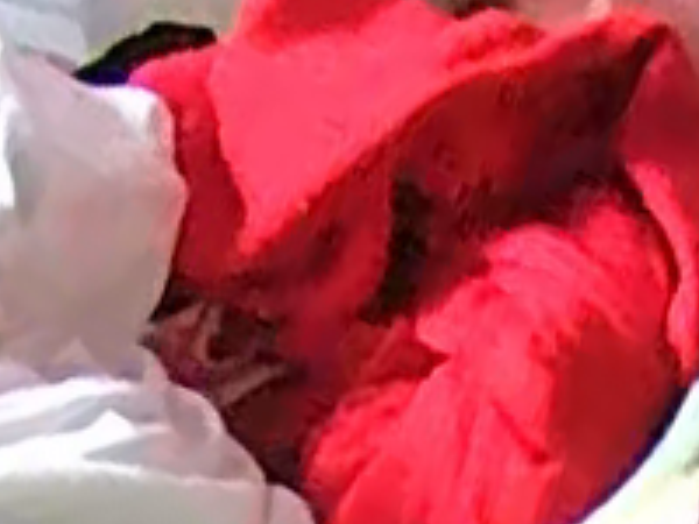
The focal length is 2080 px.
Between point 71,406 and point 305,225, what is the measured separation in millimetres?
115

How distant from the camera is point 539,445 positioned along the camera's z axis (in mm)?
651

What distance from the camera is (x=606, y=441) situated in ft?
2.134

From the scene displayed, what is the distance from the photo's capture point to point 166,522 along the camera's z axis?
2.145 feet

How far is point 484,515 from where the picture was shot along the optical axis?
0.657 metres

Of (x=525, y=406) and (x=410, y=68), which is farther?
(x=410, y=68)

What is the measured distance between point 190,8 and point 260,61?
0.091 m

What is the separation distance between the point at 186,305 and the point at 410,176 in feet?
0.317

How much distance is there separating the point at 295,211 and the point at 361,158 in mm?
33

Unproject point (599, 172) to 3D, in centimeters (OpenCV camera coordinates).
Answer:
(8.5, -3.0, 70.6)

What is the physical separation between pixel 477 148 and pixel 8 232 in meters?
0.161

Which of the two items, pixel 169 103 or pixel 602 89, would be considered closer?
pixel 602 89

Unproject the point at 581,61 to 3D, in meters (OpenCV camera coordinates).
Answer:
(0.077, -0.067, 0.689)

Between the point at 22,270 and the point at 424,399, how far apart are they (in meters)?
0.146

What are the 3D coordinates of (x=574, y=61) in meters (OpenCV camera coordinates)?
(0.075, -0.067, 0.691)

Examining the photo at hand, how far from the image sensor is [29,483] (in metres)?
0.635

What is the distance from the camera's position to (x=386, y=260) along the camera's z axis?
2.408ft

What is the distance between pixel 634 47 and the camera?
2.238ft

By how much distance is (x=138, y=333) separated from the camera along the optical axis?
744mm

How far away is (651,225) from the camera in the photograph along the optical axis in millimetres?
689

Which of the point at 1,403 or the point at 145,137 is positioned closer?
the point at 1,403
